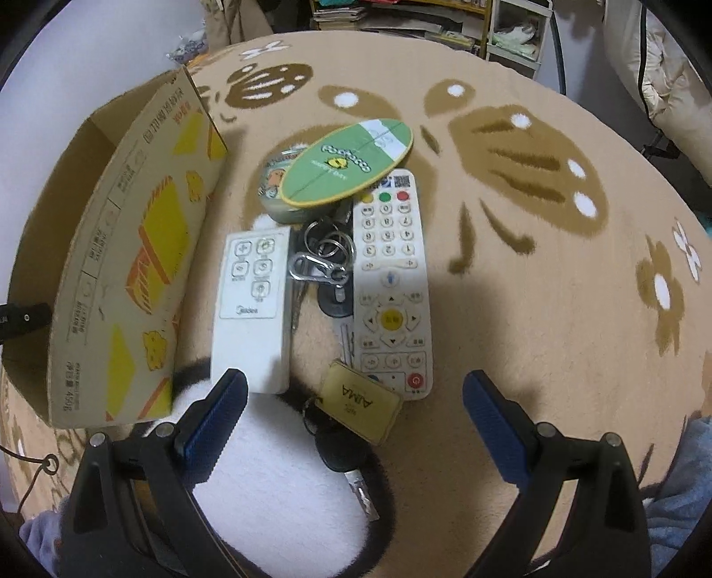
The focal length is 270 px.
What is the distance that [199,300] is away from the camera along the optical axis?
7.00 inches

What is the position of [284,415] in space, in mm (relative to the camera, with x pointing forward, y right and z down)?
(148, -41, 71)

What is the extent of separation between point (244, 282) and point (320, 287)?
0.159 ft

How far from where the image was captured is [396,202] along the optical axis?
0.165 m

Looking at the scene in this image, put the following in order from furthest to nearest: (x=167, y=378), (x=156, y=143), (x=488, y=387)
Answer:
1. (x=167, y=378)
2. (x=156, y=143)
3. (x=488, y=387)

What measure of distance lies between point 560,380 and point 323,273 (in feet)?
0.549

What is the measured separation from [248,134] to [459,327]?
251 mm

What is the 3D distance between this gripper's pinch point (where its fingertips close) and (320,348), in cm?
3.7

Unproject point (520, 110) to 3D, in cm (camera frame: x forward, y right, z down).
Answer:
(20.4, 17.9, -20.0)

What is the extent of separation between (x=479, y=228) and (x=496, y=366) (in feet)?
0.300

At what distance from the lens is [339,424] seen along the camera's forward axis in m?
0.142

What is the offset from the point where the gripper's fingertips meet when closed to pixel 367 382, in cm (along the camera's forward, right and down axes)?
(0.4, 0.6, 0.7)

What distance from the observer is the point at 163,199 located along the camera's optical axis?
14.2cm

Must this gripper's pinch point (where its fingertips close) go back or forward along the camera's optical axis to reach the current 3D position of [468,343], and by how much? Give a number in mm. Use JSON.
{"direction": "forward", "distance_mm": 19}

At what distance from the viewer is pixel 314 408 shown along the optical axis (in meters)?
0.148

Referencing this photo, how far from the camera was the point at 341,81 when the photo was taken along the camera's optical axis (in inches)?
9.28

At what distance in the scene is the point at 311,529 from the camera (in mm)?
122

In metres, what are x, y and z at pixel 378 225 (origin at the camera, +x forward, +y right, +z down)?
(0.162, 0.015, -0.042)

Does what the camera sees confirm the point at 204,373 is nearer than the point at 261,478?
No

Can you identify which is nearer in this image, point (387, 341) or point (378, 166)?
point (387, 341)

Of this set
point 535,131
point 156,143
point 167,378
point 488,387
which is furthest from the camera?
point 535,131

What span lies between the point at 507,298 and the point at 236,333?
167mm

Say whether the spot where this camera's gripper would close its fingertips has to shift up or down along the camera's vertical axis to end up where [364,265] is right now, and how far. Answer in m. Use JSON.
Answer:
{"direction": "up", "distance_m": 0.054}

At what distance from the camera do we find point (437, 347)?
0.492ft

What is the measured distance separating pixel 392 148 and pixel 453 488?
0.228 meters

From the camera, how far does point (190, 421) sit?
0.070 m

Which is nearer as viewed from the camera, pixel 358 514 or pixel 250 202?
pixel 358 514
